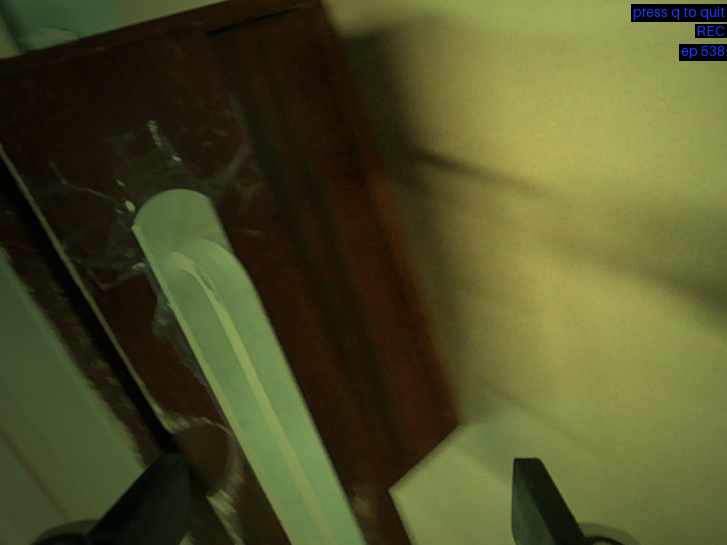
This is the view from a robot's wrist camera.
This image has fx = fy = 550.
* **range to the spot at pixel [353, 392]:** 39 cm.
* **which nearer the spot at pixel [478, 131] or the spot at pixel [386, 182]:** The spot at pixel [478, 131].
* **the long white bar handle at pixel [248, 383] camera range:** 26 cm.
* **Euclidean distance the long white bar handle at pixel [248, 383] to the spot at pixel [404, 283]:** 16 cm.
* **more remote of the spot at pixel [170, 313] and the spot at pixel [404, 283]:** The spot at pixel [404, 283].
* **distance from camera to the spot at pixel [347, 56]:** 34 cm.
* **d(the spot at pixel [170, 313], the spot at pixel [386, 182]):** 16 cm.
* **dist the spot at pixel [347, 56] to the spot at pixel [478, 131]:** 10 cm.
